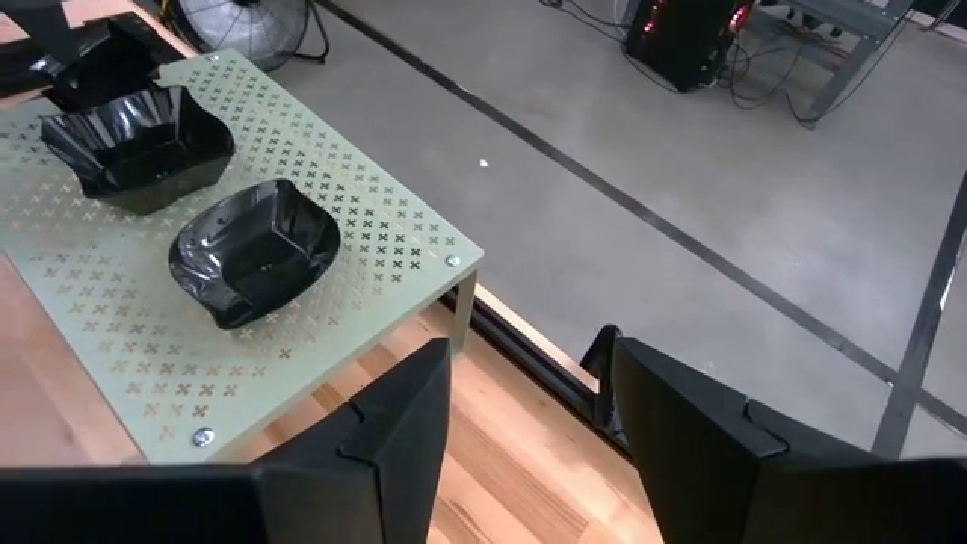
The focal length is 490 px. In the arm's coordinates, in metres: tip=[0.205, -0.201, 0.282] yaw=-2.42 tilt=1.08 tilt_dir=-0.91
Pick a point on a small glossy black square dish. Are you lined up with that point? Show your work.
Small glossy black square dish: at (253, 251)
Going straight down, the gripper lands at: (475, 532)
Offset right in the picture ≈ -0.143 m
Offset up in the picture ≈ 0.147 m
Picture right, in the arm's axes = (cos(yaw), sin(yaw)) = (cos(-2.42), sin(-2.42)) = (-0.751, -0.661)
Picture up, in the arm's axes = (-sin(yaw), cos(yaw)) = (0.661, -0.751)
Move = offset right × picture right + offset up × picture up = -0.143 × (-0.751, -0.661) + 0.147 × (0.661, -0.751) = (0.205, -0.016) m
Goal = tip + move = (0.205, -0.201) + (0.205, -0.016) = (0.410, -0.217) m
Length of the move = √(0.205² + (-0.016)²) = 0.206 m
Lined up (within 0.02 m)? 0.206 ≥ 0.02, so no
